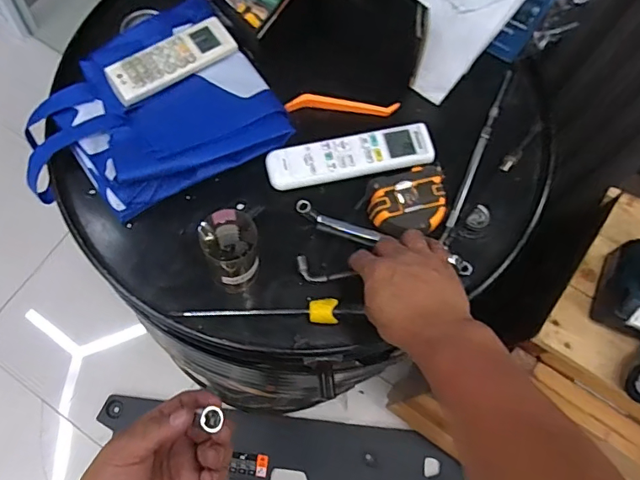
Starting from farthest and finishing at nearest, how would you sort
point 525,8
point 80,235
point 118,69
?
point 525,8, point 118,69, point 80,235

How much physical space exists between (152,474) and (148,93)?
0.418 metres

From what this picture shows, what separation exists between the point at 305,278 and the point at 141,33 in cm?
36.7

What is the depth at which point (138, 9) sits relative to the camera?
24.07 inches

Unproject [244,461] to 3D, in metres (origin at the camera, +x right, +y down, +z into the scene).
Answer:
(-0.201, 0.587, 1.200)

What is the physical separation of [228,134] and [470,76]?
1.001 ft

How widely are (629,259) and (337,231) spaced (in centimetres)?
36.7

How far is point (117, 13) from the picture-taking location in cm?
62.1

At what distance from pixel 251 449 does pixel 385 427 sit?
1.166 ft

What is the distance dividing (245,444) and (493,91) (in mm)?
996

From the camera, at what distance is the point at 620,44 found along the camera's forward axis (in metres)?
0.690

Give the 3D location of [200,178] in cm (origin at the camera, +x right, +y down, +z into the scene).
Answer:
(-13.4, -6.7, 52.9)

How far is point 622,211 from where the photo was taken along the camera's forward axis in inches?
30.14

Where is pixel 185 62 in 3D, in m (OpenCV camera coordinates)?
(-0.160, -0.203, 0.573)

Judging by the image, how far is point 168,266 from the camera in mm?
513

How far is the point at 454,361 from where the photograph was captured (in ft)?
1.169

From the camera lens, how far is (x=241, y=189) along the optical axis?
53.6 centimetres

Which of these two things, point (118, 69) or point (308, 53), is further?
point (308, 53)

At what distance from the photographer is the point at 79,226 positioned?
1.669 ft

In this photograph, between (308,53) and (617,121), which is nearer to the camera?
(308,53)

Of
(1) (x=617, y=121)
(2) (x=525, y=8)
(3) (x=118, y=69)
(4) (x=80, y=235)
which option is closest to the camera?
(4) (x=80, y=235)

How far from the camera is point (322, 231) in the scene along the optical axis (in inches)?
21.03

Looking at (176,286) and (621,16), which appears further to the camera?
(621,16)
